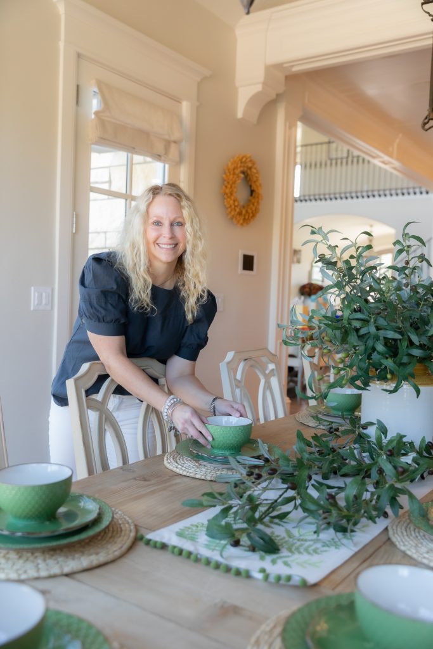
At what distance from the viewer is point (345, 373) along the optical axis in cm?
131

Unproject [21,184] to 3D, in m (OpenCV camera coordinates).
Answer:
(-0.90, -0.64, 2.70)

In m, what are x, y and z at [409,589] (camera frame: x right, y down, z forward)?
(0.19, 0.26, 0.58)

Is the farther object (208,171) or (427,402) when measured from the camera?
(208,171)

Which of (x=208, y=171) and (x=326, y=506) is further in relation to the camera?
(x=208, y=171)

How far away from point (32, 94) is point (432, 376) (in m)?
2.26

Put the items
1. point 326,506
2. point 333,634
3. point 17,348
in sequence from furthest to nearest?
point 17,348 > point 326,506 > point 333,634

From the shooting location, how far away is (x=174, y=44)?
3.56 metres

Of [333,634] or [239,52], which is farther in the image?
[239,52]

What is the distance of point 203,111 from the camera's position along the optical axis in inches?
151

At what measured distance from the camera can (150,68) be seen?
3363mm

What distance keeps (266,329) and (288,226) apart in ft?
2.74

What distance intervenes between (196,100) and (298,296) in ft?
31.5

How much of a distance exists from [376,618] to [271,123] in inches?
170

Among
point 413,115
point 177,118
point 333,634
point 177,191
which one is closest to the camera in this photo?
point 333,634

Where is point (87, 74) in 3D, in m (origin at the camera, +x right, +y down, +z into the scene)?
(-0.66, -1.27, 2.99)

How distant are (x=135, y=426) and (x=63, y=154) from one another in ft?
5.34

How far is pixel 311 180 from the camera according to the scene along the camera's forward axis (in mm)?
13094

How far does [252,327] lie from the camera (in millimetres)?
4387

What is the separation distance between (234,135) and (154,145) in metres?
0.89

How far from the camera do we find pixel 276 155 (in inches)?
177

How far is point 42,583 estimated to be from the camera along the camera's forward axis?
0.74m

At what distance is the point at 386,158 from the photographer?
668 centimetres
